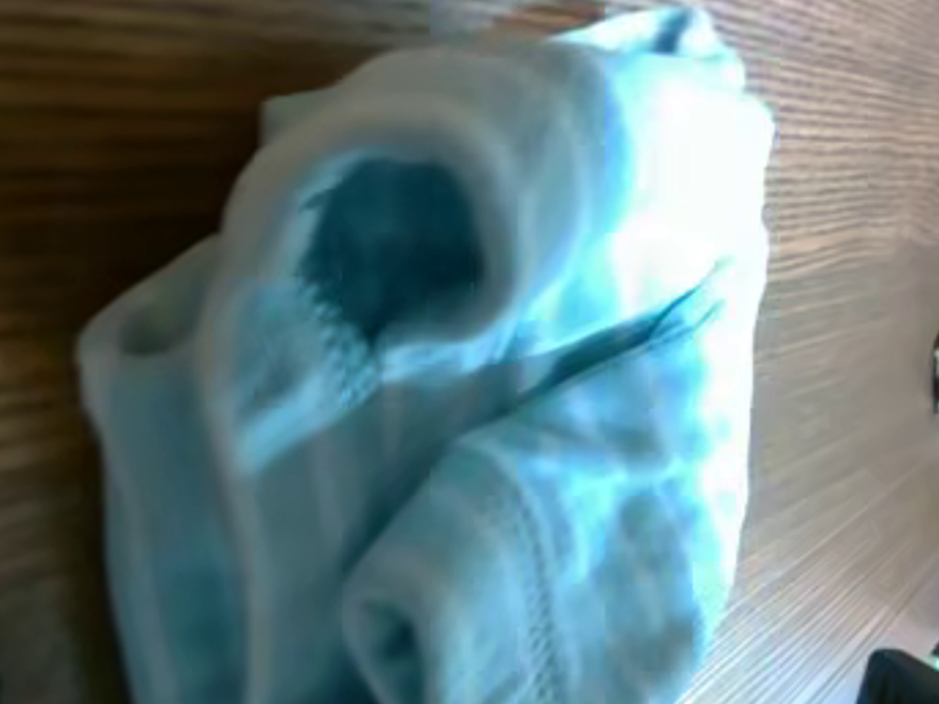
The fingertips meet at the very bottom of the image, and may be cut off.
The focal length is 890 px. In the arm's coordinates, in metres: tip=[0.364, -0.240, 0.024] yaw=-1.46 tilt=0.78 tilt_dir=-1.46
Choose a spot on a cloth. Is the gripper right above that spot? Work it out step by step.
Cloth: pixel (420, 384)
Going straight down, the gripper lands at: (423, 692)
Gap right in the picture ≈ 0.007 m
Gap up in the picture ≈ 0.032 m
Picture right, in the arm's axes = (cos(yaw), sin(yaw)) = (cos(-1.46), sin(-1.46)) = (0.111, -0.994)
Picture up, in the arm's axes = (-sin(yaw), cos(yaw)) = (0.994, 0.111)
Move = gap right · picture right + gap up · picture up = 0.007 · (0.111, -0.994) + 0.032 · (0.994, 0.111) = (0.033, -0.003) m
Target = tip + move = (0.364, -0.240) + (0.033, -0.003) = (0.397, -0.243) m
Length of the move = √(0.033² + (-0.003)²) = 0.033 m
Lined up (within 0.02 m)? 0.033 ≥ 0.02, so no
